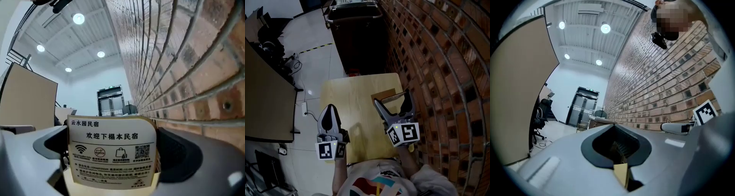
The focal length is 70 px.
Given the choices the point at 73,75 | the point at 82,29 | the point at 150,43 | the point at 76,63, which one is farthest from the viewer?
the point at 73,75

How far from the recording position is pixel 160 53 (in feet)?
0.760

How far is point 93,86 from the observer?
5257mm

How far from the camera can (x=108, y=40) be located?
4.029 meters

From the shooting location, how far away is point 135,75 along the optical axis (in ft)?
3.325

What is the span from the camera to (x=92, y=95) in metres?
5.074

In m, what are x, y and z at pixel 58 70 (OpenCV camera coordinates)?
(-5.439, -2.324, 4.409)

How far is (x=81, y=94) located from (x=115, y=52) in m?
4.605

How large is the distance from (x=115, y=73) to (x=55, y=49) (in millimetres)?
4947

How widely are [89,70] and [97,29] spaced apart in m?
3.400

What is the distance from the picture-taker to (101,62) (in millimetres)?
5691

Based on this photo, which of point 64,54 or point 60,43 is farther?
point 64,54

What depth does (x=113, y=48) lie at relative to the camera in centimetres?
496.4

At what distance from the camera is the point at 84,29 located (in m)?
2.860

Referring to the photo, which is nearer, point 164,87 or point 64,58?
point 164,87

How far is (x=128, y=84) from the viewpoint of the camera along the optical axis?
14.846 ft

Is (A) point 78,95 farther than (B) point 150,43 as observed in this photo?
Yes

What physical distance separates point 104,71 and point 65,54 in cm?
348.5

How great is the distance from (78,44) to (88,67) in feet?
7.565

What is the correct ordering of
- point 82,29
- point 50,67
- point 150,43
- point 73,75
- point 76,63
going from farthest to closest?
point 73,75 → point 76,63 → point 50,67 → point 82,29 → point 150,43

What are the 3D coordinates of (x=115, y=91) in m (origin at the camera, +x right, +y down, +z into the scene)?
(-0.500, -0.436, 5.016)

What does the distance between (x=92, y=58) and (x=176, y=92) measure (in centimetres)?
673.2

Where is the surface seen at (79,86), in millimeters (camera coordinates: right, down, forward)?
(-3696, -998, 5396)
